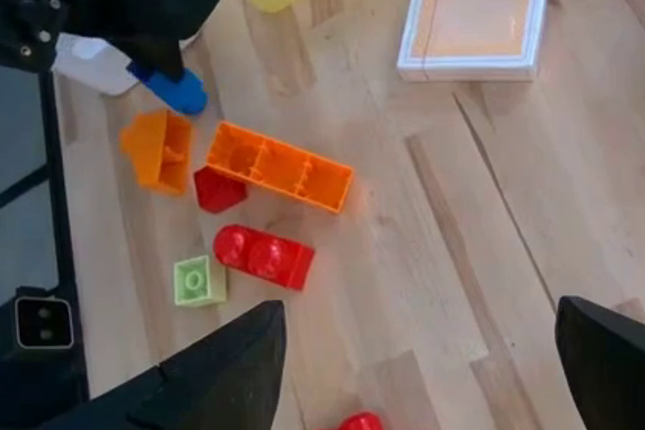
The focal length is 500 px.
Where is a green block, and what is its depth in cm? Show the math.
Location: (197, 273)
Endpoints: (200, 257), (200, 305)
Size in the image = 305 - 257 = 48 px
Actual size ≈ 3.6 cm
Depth = focal length * actual size / size in the image = 500 * 3.6 / 48 = 37.5 cm
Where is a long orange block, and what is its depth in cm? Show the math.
Location: (249, 158)
Endpoints: (213, 144), (346, 190)
Size in the image = sqrt((346 - 213)^2 + (190 - 144)^2) = 141 px
Actual size ≈ 9.4 cm
Depth = focal length * actual size / size in the image = 500 * 9.4 / 141 = 33.3 cm
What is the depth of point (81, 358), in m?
0.41
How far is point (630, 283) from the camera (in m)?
0.27
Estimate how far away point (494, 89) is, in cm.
32.8
